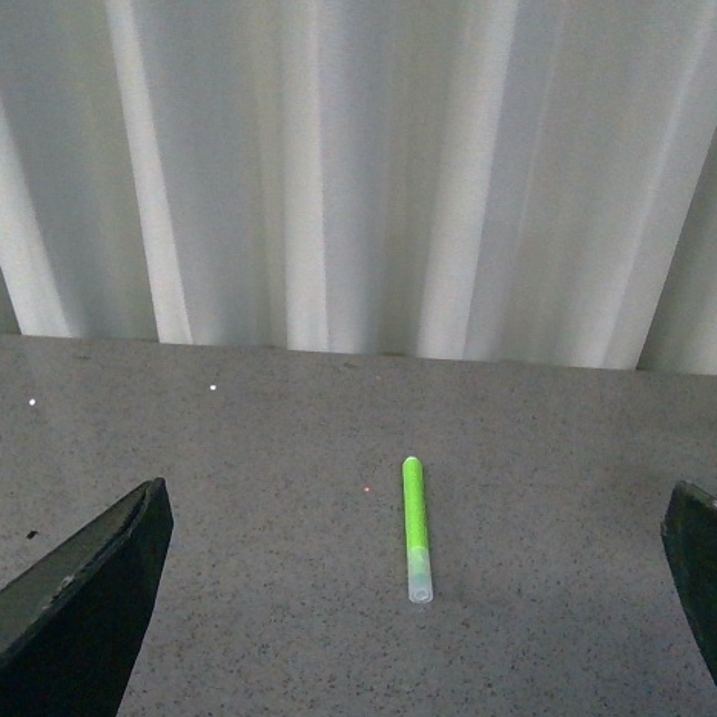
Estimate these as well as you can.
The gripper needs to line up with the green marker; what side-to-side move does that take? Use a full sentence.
The lateral shift required before the jaws line up with the green marker is 3.5 centimetres right.
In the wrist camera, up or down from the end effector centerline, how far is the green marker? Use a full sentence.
The gripper's vertical error to the green marker, expressed in its own frame, is 24.7 centimetres down.
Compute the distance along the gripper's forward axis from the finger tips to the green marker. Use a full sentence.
Measured along the approach axis, the fingertips are short of the green marker by 26.0 centimetres.
